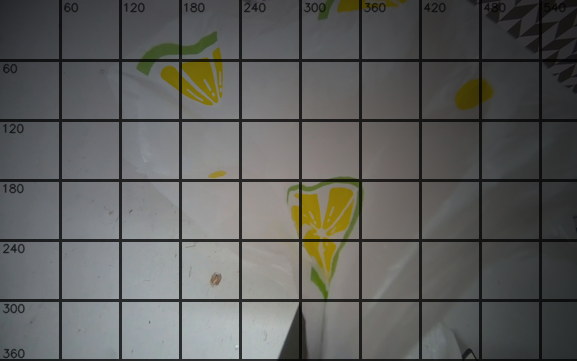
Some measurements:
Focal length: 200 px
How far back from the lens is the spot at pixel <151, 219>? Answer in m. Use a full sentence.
Along the camera's viewing axis, the spot at pixel <151, 219> is 0.205 meters out.
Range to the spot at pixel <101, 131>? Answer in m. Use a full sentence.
The image puts the spot at pixel <101, 131> at a depth of 0.210 meters.
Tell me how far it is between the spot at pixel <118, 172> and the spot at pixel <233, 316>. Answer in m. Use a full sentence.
The spot at pixel <118, 172> and the spot at pixel <233, 316> sit about 0.183 meters from each other.
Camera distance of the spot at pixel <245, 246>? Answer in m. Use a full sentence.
The spot at pixel <245, 246> sits 0.222 meters from the camera.
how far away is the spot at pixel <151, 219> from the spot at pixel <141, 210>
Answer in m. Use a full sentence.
distance from the spot at pixel <141, 210> to the spot at pixel <151, 219> is roughly 0.013 meters
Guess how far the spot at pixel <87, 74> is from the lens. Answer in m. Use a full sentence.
From the viewpoint of this photo, the spot at pixel <87, 74> is 0.220 meters away.
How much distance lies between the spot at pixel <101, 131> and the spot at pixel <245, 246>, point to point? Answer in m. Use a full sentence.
The Euclidean distance from the spot at pixel <101, 131> to the spot at pixel <245, 246> measures 0.188 meters.
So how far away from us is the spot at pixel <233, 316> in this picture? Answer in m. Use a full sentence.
The spot at pixel <233, 316> sits 0.208 meters from the camera.
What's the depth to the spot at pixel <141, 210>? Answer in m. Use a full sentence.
The spot at pixel <141, 210> sits 0.204 meters from the camera.
